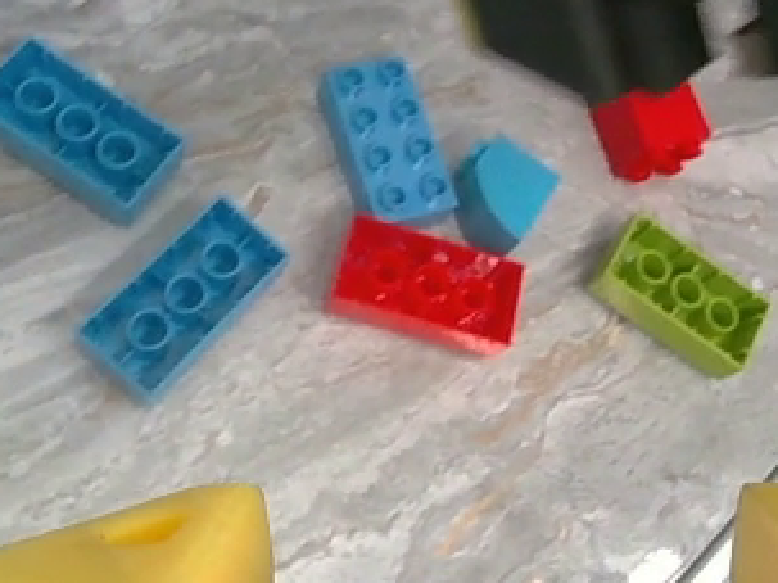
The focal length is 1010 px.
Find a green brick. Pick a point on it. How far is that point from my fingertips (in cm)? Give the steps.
Where the fingertips would meet: pixel (501, 539), depth ≈ 9.3 cm
Green brick: pixel (666, 286), depth ≈ 38.2 cm
Forward = object depth - fingertip depth = 38.2 - 9.3 = 28.9 cm
Right of the fingertips ≈ 6.6 cm
Down from the fingertips ≈ 1.2 cm
Distance = sqrt(forward^2 + right^2 + down^2) = sqrt(28.9^2 + 6.6^2 + 1.2^2) = 29.7 cm
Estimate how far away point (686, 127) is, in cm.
39.9
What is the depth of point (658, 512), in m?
0.363
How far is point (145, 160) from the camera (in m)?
0.341
